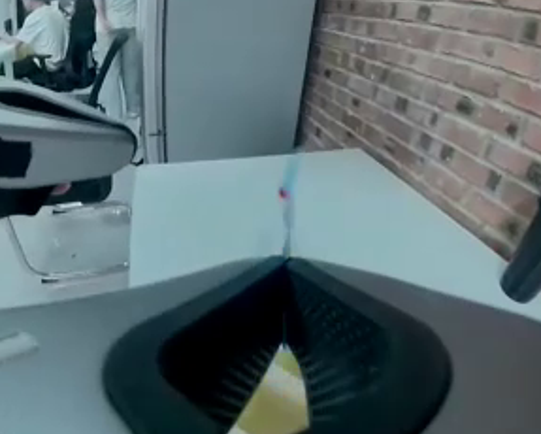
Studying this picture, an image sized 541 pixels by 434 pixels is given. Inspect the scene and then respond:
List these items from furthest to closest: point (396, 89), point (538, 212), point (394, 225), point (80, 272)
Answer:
point (80, 272) > point (396, 89) > point (394, 225) > point (538, 212)

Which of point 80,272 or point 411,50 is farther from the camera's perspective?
point 80,272

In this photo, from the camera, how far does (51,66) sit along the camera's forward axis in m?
1.868

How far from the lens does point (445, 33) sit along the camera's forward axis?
44.2 cm

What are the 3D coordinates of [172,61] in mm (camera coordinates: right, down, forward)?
(-291, -426, 706)

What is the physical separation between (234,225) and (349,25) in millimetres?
683

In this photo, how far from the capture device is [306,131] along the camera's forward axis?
1.079 meters

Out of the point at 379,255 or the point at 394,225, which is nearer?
the point at 379,255

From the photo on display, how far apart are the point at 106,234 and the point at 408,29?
1485 mm

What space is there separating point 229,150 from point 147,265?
638 mm

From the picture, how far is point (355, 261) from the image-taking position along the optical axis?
45.4 cm

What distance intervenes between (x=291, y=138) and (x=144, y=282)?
0.799m

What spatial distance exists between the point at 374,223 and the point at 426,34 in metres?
0.433

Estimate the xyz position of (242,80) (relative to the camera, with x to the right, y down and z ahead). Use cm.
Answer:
(-9.5, -42.3, 82.1)

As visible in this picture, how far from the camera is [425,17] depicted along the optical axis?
47.2 centimetres

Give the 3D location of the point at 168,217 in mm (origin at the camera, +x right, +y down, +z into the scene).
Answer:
(-174, 7, 489)

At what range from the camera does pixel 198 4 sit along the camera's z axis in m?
0.623

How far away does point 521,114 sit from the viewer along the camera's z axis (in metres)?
0.368

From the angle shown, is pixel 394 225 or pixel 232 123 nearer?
pixel 394 225

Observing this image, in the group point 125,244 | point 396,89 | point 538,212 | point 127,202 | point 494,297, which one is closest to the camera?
point 538,212

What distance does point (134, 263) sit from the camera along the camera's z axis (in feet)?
1.338

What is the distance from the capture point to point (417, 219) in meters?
0.543

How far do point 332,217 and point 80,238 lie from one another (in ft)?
4.130
